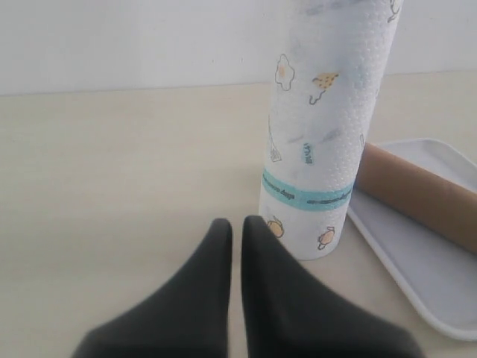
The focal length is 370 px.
| fingers closest to the empty cardboard tube or the paper towel roll | The paper towel roll |
| the tray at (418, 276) horizontal side vs hand | Right |
| approach-axis distance from the gripper tips to the tray | 16.8 cm |
| the tray up/down from approach axis (gripper frame) | 13.5 cm down |
